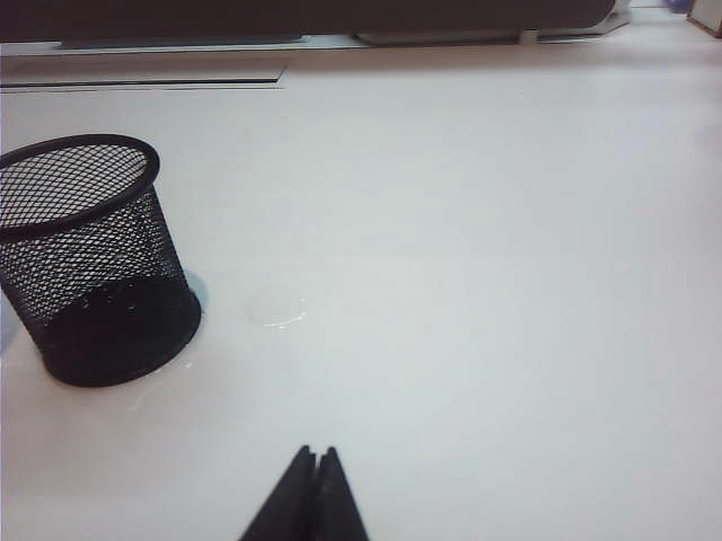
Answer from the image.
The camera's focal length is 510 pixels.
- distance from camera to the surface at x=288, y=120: 52.5 centimeters.
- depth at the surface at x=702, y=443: 22.5 centimeters.
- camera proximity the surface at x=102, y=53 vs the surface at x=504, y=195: The surface at x=504, y=195.
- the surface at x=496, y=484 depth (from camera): 21.3 centimeters.
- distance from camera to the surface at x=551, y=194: 39.4 centimeters.
